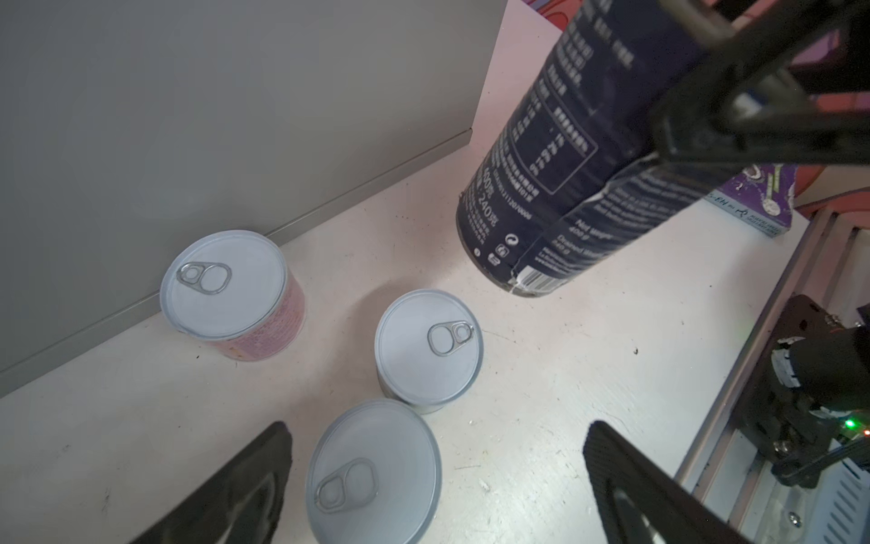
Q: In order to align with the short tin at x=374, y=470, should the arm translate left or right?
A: left
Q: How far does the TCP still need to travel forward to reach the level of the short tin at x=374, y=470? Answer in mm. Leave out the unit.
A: 44
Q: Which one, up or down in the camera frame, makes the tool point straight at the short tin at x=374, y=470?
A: down
